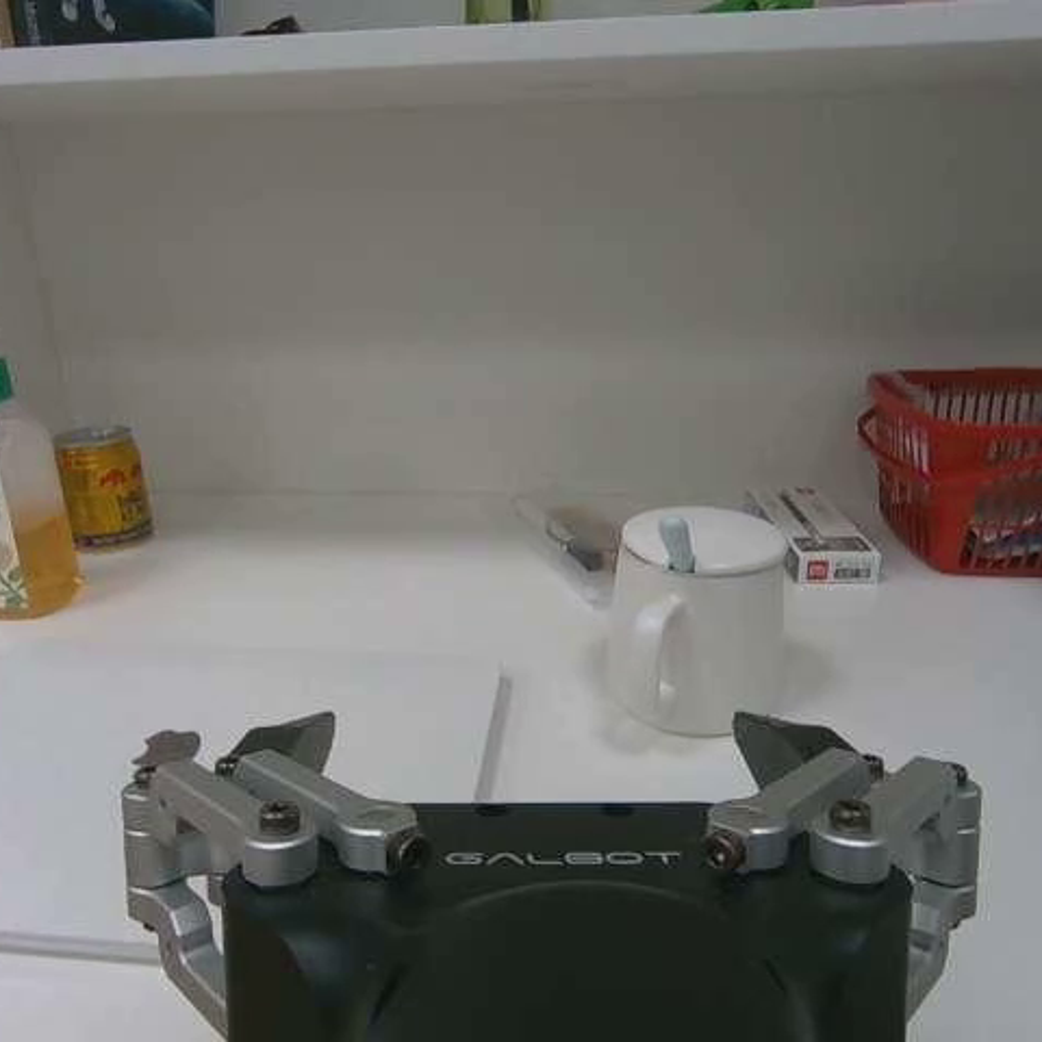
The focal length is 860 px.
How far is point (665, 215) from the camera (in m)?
0.690
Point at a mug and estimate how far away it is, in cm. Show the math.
Location: (695, 619)
Endpoints: (692, 737), (699, 507)
Size in the image = √((699 − 692)² + (737 − 507)²) = 230 px
Physical size ≈ 12.2 cm
Depth = focal length × physical size ÷ size in the image = 860 × 12.2 ÷ 230 = 45.6 cm
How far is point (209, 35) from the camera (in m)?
0.662
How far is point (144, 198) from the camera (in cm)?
72.3
